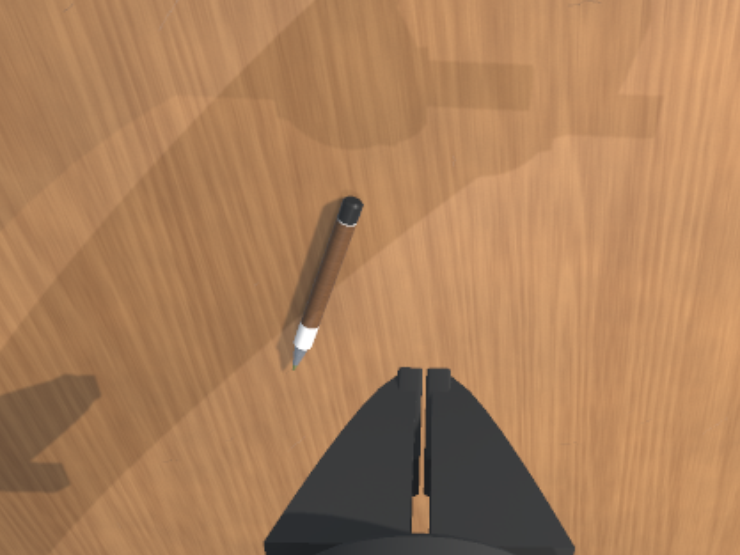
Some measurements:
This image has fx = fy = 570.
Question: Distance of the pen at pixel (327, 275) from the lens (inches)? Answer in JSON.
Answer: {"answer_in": 10.5}

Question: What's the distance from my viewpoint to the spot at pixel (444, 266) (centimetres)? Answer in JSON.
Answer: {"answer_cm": 26.8}

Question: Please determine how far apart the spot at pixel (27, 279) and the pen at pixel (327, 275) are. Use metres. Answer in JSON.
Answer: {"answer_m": 0.150}

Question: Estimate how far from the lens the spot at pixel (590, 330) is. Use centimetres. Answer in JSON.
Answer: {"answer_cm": 27.7}

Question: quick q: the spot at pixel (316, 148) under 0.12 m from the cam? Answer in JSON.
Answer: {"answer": false}

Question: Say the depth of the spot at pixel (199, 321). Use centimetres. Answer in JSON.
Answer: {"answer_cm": 30.4}

